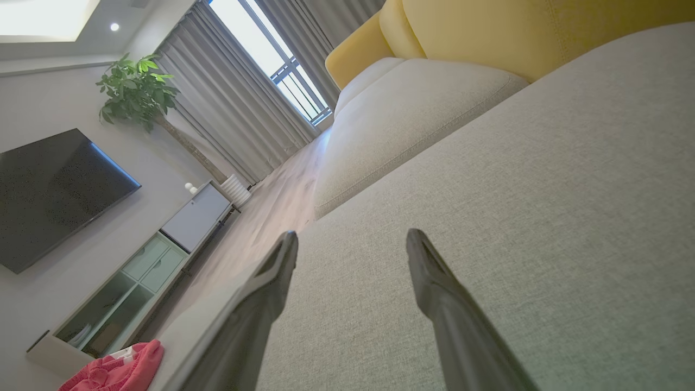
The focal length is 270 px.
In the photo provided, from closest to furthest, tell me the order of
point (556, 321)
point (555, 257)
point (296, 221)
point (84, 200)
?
1. point (556, 321)
2. point (555, 257)
3. point (296, 221)
4. point (84, 200)

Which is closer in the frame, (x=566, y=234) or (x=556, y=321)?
(x=556, y=321)

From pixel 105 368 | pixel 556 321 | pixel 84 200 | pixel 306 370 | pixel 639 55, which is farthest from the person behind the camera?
pixel 84 200

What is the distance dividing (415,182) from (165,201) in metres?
3.17

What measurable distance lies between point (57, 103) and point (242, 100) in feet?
6.07

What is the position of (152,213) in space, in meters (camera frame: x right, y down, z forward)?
(-1.926, -0.036, 2.610)

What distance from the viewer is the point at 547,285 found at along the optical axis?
0.16 m

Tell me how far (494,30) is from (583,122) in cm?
46.9

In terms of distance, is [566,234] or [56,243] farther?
[56,243]

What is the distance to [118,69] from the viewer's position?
2.60 m

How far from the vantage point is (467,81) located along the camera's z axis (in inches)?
23.58

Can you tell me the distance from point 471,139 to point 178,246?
2.54 metres

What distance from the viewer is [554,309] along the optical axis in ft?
0.49

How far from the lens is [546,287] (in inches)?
6.35

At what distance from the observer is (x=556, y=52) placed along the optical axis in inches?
18.00

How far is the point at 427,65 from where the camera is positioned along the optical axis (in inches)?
37.47

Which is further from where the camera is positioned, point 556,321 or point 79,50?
point 79,50

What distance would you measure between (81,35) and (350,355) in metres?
4.02

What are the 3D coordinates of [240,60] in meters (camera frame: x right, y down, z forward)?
(-1.341, -1.973, 3.314)

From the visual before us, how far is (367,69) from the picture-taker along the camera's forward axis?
2154mm

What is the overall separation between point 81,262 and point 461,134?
2.71m

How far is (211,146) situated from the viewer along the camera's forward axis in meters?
3.86

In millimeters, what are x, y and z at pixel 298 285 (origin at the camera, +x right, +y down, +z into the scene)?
(-61, 85, 333)
